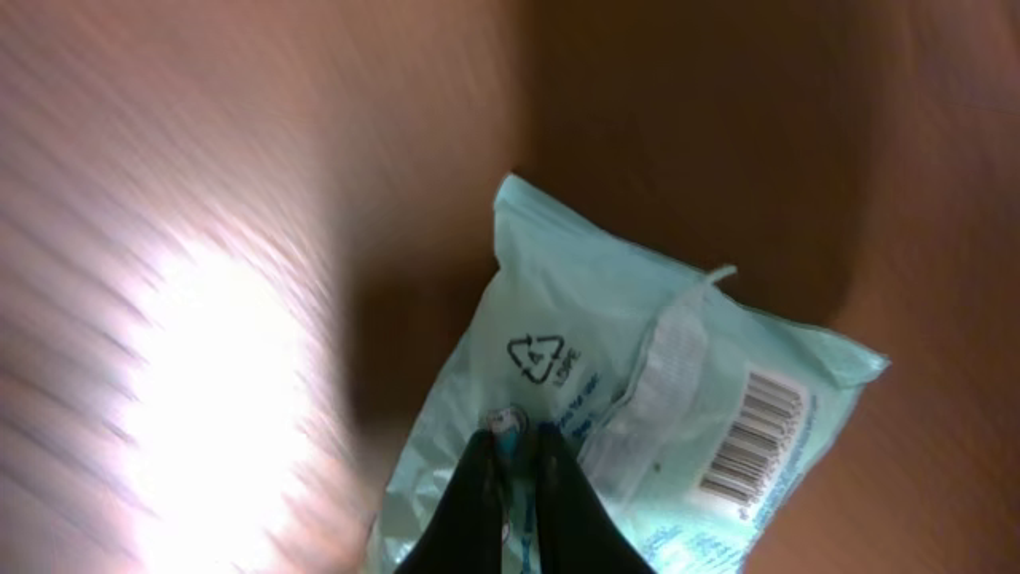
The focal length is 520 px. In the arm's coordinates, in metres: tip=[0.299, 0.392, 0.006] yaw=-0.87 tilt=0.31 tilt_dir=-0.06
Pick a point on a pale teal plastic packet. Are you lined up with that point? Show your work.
Pale teal plastic packet: pixel (638, 383)
Going straight down, the gripper lands at: (504, 474)
Gap right in the picture ≈ 0.027 m
Gap up in the picture ≈ 0.014 m
Picture right, in the arm's axes = (cos(yaw), sin(yaw)) = (cos(-0.87), sin(-0.87)) = (0.645, -0.764)
Picture up, in the arm's axes = (-sin(yaw), cos(yaw)) = (0.764, 0.645)
Move = gap right * picture right + gap up * picture up = 0.027 * (0.645, -0.764) + 0.014 * (0.764, 0.645) = (0.028, -0.012) m
Target = tip + move = (0.299, 0.392) + (0.028, -0.012) = (0.327, 0.380) m
Length of the move = sqrt(0.028^2 + (-0.012)^2) = 0.030 m
Lined up (within 0.02 m)? 0.030 >= 0.02, so no
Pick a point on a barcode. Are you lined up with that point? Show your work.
Barcode: pixel (757, 439)
Going straight down, the gripper lands at: (504, 474)
Gap right in the picture ≈ 0.054 m
Gap up in the picture ≈ 0.000 m
Picture right, in the arm's axes = (cos(yaw), sin(yaw)) = (cos(-0.87), sin(-0.87)) = (0.645, -0.764)
Picture up, in the arm's axes = (-sin(yaw), cos(yaw)) = (0.764, 0.645)
Move = gap right * picture right + gap up * picture up = 0.054 * (0.645, -0.764) + 0.000 * (0.764, 0.645) = (0.035, -0.041) m
Target = tip + move = (0.299, 0.392) + (0.035, -0.041) = (0.334, 0.351) m
Length of the move = sqrt(0.035^2 + (-0.041)^2) = 0.054 m
Lined up (within 0.02 m)? 0.054 >= 0.02, so no
